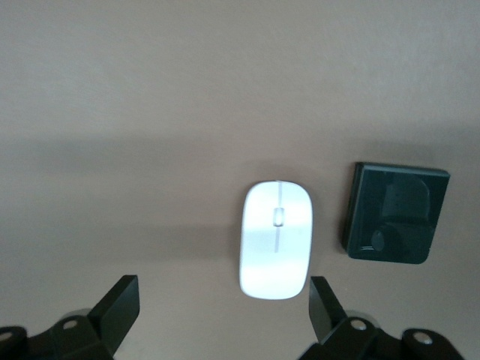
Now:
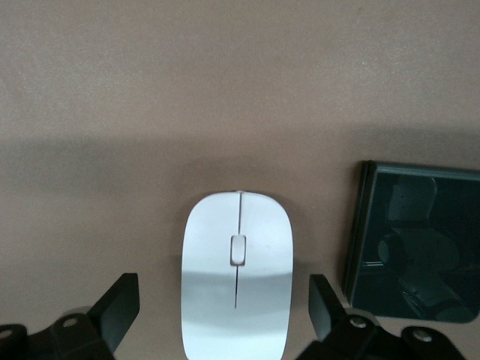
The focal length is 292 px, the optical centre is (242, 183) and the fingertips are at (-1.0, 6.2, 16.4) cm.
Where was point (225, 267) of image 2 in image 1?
[270, 227]
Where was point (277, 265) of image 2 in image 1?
[302, 226]
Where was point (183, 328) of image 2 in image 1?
[242, 266]
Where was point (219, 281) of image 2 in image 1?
[266, 236]
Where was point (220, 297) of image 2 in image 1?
[266, 245]
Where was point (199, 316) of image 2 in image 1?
[253, 258]
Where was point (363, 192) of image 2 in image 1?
[355, 181]
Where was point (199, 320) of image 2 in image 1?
[253, 261]
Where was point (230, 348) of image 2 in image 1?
[272, 278]
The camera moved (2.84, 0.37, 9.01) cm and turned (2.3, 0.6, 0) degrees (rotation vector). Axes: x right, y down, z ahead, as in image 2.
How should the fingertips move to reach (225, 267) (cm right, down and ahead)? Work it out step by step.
Match in image 1: (270, 227)
Lens distortion: small
Corrected for the turn = (270, 227) rotated by (-2.3, -0.6, 0) degrees = (267, 239)
Shift in x = 267 - 225 = 42 px
Pixels from centre = 267 - 242 = 25 px
Depth = (focal length * move right - pixels from centre * move ahead) / shift = (292 * 2.84 - 25 * 9.01) / 42 = (829.28 - 225.25) / 42 = 604.03 / 42 = 14.4 cm
Right of the camera = (x - centre x) * depth / focal length = (225 - 242) * 14.4 / 292 = -0.8 cm
Down from the camera = (y - centre y) * depth / focal length = (267 - 183) * 14.4 / 292 = 4.1 cm
From the fingertips = (right, down, depth) - fingertips = (-0.8, 4.1, 14.4) - (-1.0, 6.2, 16.4) = (0.2, -2.1, -2.0) cm
Between the fingers? no
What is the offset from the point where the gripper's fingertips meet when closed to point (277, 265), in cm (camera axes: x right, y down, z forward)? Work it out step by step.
Match in image 1: (302, 226)
Lens distortion: small
Corrected for the turn = (302, 226) rotated by (-2.3, -0.6, 0) degrees = (299, 238)
Shift in y = 238 - 265 = -27 px
Pixels from centre = 238 - 183 = 55 px
Depth = (focal length * move down - pixels from centre * move ahead) / shift = (292 * 0.37 - 55 * 9.01) / (-27) = (108.04 - 495.55) / (-27) = -387.51 / (-27) = 14.4 cm
Right of the camera = (x - centre x) * depth / focal length = (277 - 242) * 14.4 / 292 = 1.7 cm
Down from the camera = (y - centre y) * depth / focal length = (265 - 183) * 14.4 / 292 = 4.0 cm
From the fingertips = (right, down, depth) - fingertips = (1.7, 4.0, 14.4) - (-1.0, 6.2, 16.4) = (2.7, -2.2, -2.0) cm
Between the fingers? no
